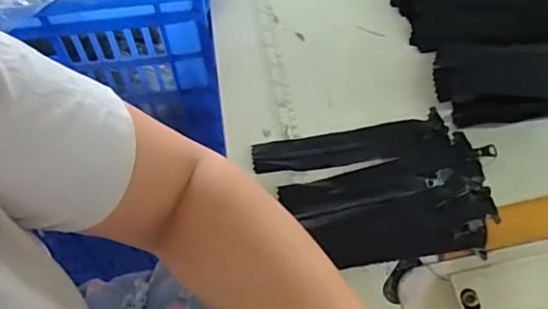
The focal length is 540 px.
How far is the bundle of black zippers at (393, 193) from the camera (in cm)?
43.2
